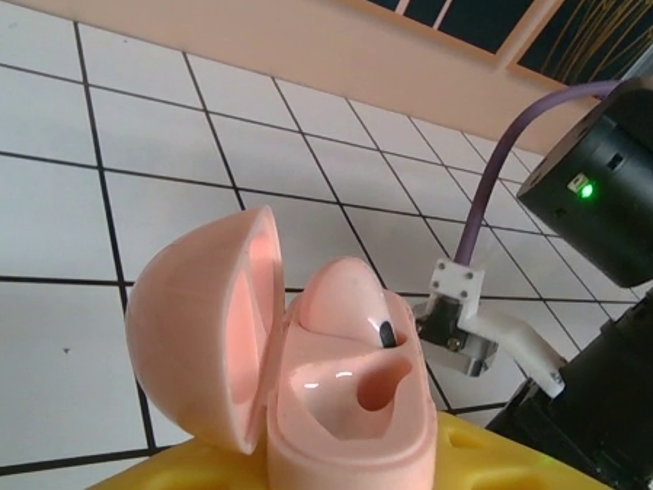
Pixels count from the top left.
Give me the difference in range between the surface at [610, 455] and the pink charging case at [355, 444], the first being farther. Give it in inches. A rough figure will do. 7
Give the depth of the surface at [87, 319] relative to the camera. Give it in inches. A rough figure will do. 12
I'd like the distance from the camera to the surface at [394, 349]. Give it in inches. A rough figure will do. 3
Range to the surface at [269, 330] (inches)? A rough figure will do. 3
